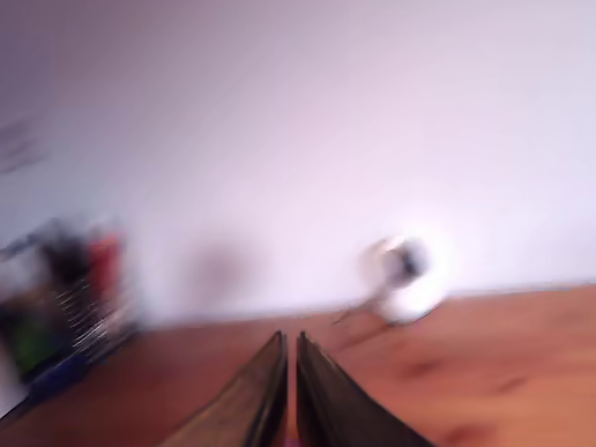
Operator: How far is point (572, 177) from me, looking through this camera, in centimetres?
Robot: 74.1 cm
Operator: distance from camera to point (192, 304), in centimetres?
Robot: 102.6 cm
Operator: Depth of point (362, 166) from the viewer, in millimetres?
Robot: 830 mm
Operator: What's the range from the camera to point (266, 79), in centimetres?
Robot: 82.8 cm
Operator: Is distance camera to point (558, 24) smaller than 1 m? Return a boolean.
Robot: True
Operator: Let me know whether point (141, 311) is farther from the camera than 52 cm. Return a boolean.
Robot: True
